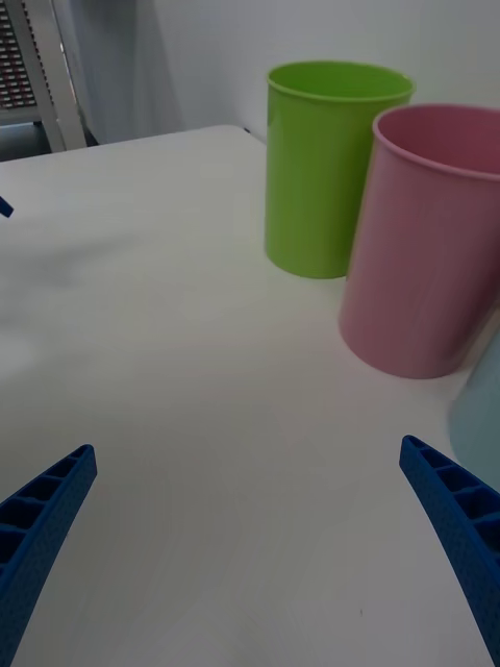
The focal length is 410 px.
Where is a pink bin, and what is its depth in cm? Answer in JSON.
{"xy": [433, 245], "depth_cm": 32.0}
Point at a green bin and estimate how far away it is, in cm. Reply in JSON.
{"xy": [327, 172], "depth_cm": 44.5}
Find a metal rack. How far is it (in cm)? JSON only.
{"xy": [26, 62], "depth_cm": 207.7}
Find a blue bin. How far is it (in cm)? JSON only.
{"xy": [483, 405], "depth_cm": 32.7}
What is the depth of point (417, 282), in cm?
34.9
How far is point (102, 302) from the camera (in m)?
0.513
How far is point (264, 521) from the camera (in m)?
0.329
